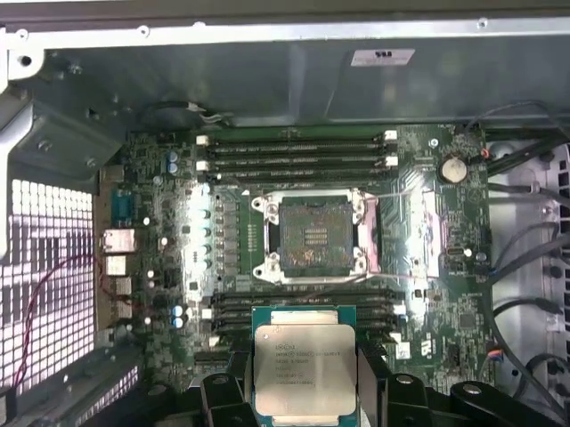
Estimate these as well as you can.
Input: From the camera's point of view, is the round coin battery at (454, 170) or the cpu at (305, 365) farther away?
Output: round coin battery
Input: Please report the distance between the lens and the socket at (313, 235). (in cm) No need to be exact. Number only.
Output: 29
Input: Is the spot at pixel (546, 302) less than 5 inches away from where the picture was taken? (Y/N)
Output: N
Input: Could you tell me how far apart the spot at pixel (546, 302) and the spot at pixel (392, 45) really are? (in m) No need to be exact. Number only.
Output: 0.26
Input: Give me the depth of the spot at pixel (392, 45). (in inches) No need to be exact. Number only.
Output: 6
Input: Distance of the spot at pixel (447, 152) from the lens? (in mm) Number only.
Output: 291
